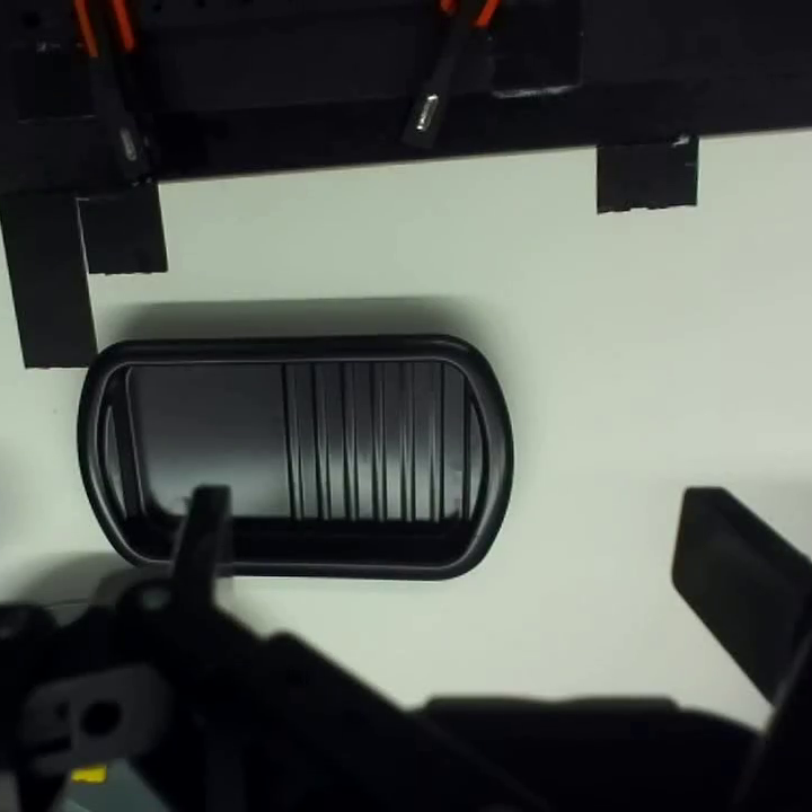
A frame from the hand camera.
I'd like the real length of the black ribbed tray at pixel [199, 434], please. Give it in cm. Roughly is fine. Just the number.
26
